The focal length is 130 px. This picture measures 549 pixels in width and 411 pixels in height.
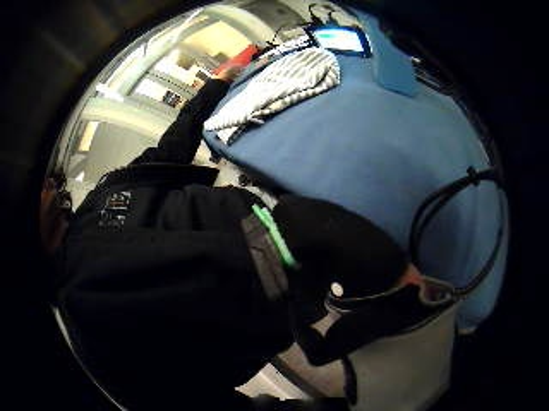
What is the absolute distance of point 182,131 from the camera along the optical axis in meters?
0.266

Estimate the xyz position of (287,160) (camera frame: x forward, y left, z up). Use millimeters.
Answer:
(130, -14, 81)

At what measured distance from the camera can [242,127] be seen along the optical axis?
0.176 meters

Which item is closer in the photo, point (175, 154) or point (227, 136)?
point (227, 136)

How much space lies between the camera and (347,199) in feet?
0.299

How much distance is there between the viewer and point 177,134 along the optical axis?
0.261 metres

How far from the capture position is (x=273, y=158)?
141 mm

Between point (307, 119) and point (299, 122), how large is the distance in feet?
0.038

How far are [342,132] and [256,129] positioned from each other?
0.446 ft

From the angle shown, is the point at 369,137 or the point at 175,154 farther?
the point at 175,154

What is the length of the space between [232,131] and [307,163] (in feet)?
0.526

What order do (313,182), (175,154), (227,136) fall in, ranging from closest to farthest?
1. (313,182)
2. (227,136)
3. (175,154)

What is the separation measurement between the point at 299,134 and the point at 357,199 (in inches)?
3.97

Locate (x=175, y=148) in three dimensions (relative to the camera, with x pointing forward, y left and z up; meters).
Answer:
(0.275, 0.289, 0.254)

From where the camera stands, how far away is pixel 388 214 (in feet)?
0.237

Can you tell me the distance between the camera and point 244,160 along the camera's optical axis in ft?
0.571

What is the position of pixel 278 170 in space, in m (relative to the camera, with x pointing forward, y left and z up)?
(0.135, -0.005, 0.071)

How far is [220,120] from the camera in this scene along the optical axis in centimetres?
17.4

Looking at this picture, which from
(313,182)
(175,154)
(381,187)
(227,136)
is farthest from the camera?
(175,154)

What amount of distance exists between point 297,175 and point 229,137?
0.161 metres

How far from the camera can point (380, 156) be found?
0.247 feet

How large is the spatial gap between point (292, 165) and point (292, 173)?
11 millimetres
